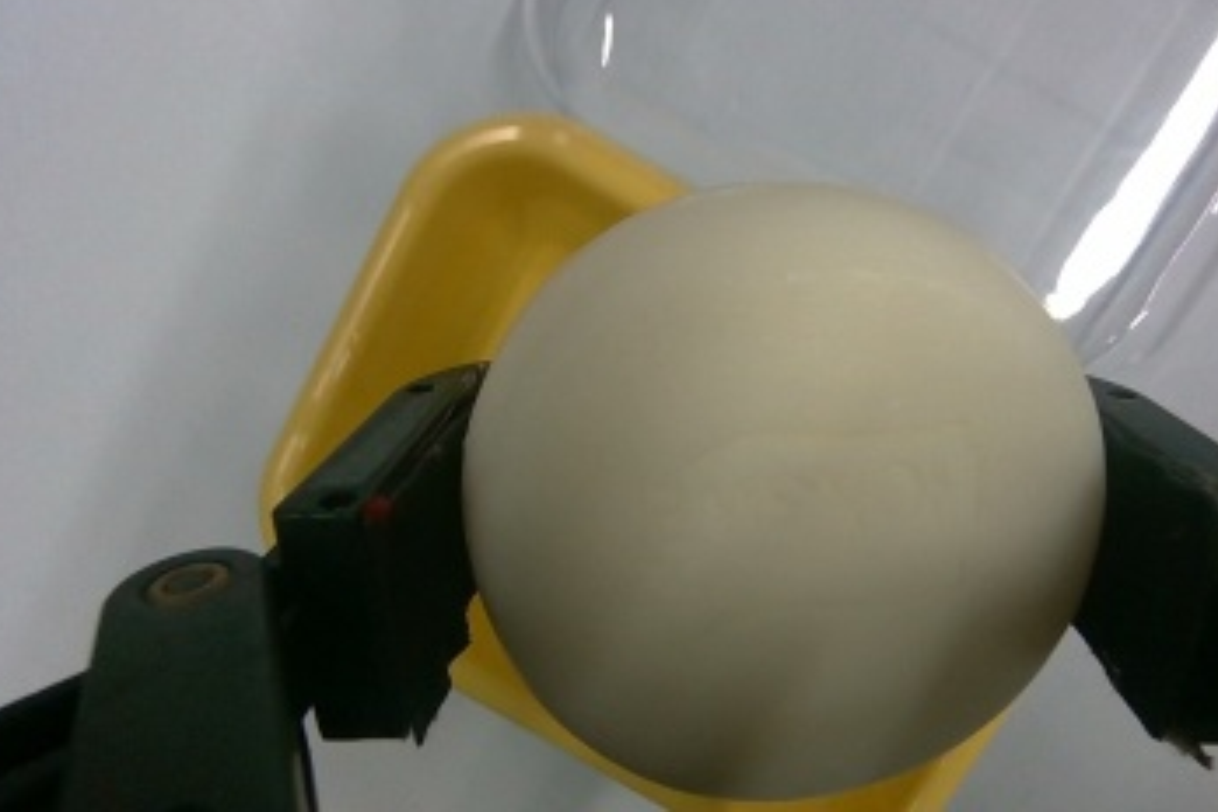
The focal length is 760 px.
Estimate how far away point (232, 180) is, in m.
0.160
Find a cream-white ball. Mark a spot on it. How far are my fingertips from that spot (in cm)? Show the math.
Where the fingertips would meet: pixel (758, 435), depth: about 11.2 cm
Cream-white ball: pixel (785, 463), depth: about 7.0 cm
Ahead = object depth - fingertip depth = 7.0 - 11.2 = -4.2 cm
Right of the fingertips: about -0.2 cm
Down from the fingertips: about 0.0 cm
Total distance = sqrt(ahead^2 + right^2 + down^2) = sqrt((-4.2)^2 + (-0.2)^2 + 0.0^2) = 4.2 cm
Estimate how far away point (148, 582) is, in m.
0.066
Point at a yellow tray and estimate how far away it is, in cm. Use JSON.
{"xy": [526, 183], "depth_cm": 13.0}
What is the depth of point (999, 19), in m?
0.144
